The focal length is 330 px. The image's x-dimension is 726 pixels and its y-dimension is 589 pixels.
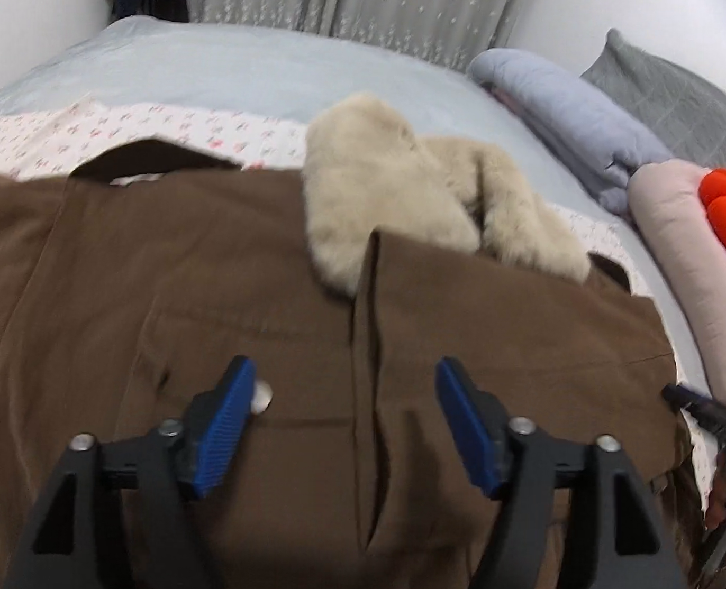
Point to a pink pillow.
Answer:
(686, 241)

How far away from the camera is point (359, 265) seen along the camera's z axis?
0.159m

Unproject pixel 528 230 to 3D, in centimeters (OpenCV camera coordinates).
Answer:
(12.0, -4.5, 20.9)

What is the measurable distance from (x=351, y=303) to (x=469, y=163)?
0.184 m

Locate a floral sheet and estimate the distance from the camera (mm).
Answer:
(157, 125), 290 mm

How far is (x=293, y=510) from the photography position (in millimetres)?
95

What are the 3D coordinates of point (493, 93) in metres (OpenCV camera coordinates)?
(0.468, -0.696, 0.915)

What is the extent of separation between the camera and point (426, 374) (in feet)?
0.469

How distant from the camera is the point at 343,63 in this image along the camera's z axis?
62.7 centimetres

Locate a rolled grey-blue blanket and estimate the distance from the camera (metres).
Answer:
(570,114), 0.589 metres

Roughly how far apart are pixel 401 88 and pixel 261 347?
2.209ft

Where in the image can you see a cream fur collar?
(411, 193)

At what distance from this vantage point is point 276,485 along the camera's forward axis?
0.100 meters

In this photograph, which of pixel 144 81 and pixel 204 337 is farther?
pixel 144 81

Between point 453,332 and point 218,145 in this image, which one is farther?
point 218,145

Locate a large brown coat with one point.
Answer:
(232, 284)

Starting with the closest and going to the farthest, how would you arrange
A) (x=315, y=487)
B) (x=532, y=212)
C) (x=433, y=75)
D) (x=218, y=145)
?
(x=315, y=487) → (x=532, y=212) → (x=218, y=145) → (x=433, y=75)

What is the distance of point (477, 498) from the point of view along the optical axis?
0.108m

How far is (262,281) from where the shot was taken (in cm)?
15.4

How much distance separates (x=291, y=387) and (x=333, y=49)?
924 mm

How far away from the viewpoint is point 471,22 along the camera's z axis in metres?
1.438

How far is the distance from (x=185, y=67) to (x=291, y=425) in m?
0.638
